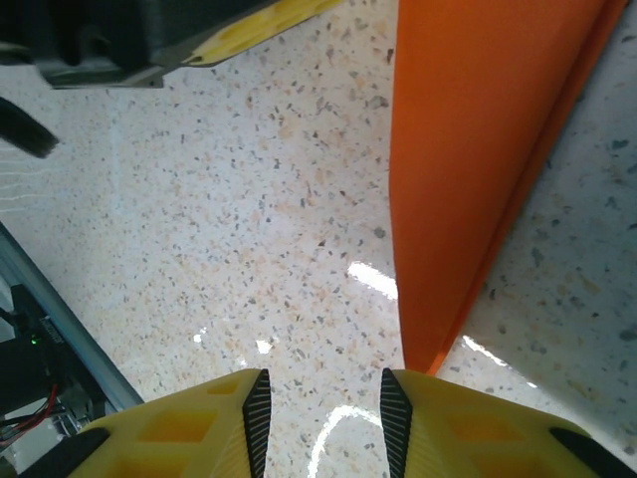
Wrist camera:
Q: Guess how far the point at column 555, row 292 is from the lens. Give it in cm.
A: 9
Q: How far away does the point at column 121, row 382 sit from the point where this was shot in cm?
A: 29
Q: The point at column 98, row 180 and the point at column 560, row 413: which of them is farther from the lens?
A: point at column 98, row 180
